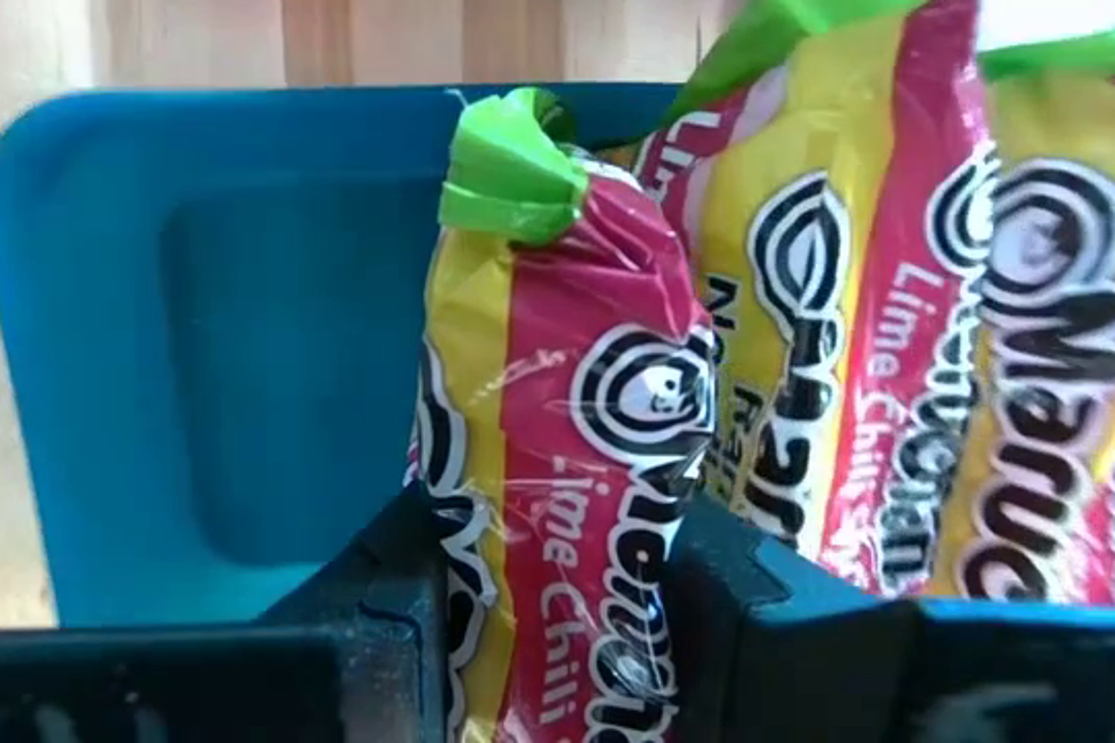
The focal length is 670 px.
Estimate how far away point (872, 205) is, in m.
0.09
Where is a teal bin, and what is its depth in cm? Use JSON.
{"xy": [197, 329], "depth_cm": 17.5}
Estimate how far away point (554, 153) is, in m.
0.07
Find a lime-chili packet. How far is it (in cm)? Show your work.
Pixel: (599, 446)
Edges: (415, 409), (714, 435)
Size in pixels = √((714 - 415)² + (435 - 409)²) = 300 px
Physical size ≈ 3.4 cm
Distance = focal length · physical size / size in pixels = 670 · 3.4 / 300 = 7.6 cm
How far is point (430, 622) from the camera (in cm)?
6.2
